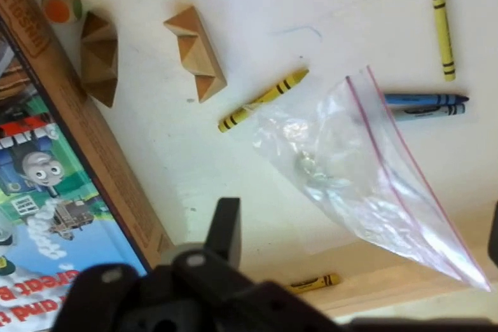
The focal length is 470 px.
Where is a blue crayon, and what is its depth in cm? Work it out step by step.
Position in the image: (395, 98)
Opposite edges: (385, 99), (467, 100)
Size in pixels = sqrt((467 - 385)^2 + (100 - 99)^2) = 82 px
Physical size: about 6.5 cm
Depth = focal length * physical size / size in pixels = 470 * 6.5 / 82 = 37.3 cm
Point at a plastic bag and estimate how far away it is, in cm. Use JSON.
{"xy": [327, 138], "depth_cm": 38.9}
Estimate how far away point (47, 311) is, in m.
0.40
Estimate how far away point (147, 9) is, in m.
0.33
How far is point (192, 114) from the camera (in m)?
0.37
